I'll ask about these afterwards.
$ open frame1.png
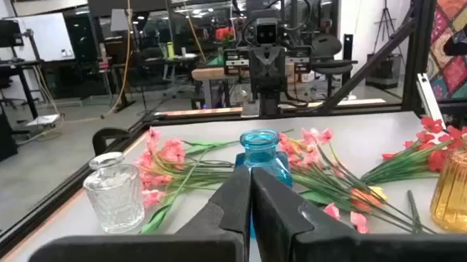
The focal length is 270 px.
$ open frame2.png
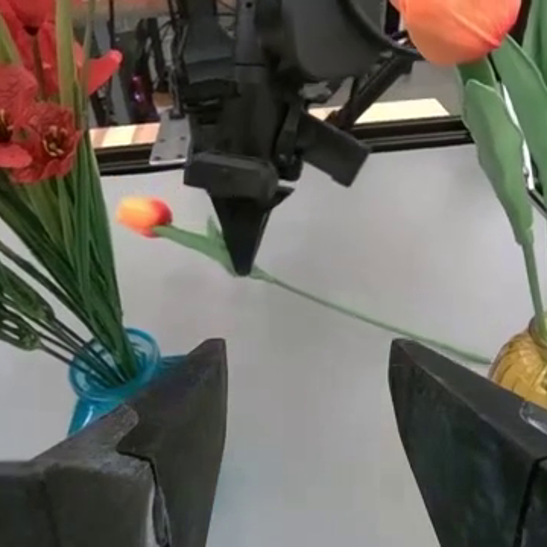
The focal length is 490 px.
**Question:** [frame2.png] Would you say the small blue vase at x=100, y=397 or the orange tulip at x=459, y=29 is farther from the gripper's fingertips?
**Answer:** the small blue vase

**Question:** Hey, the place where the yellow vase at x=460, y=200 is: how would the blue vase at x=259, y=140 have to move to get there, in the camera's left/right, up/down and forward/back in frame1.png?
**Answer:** 232 millimetres right / 70 millimetres down / 1 millimetre forward

